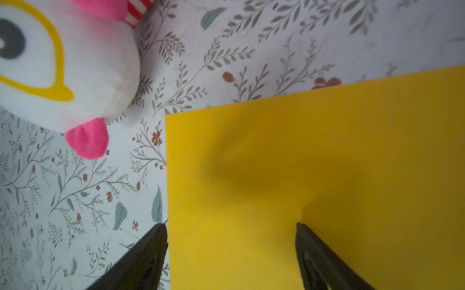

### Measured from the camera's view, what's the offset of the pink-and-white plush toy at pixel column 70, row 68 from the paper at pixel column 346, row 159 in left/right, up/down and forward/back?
16.1 cm to the left / 5.1 cm up / 1.1 cm forward.

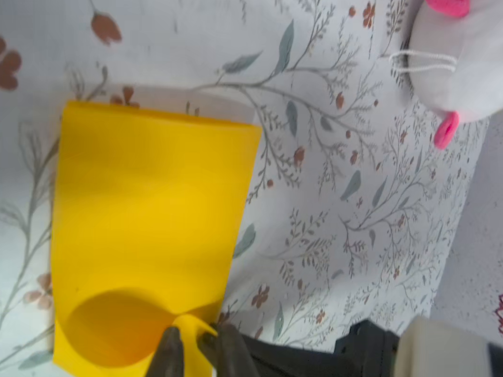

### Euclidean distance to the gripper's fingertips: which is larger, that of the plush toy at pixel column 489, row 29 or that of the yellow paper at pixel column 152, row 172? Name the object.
The plush toy.

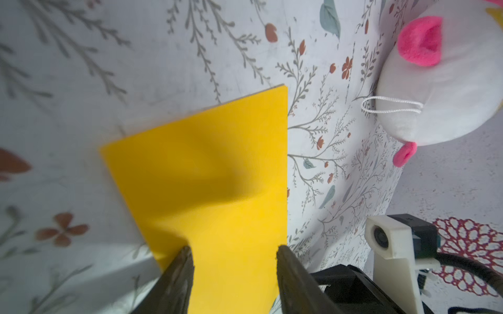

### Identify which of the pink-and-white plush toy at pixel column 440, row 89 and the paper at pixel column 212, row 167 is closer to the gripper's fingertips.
The paper.

